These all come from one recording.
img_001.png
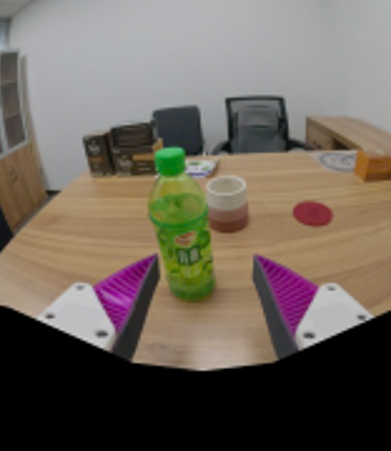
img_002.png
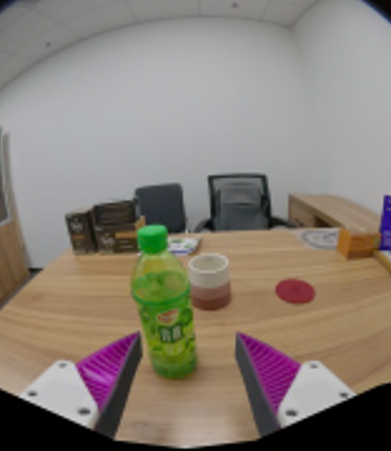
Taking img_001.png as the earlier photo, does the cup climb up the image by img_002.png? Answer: No
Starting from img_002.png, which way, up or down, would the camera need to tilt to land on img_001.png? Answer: Down
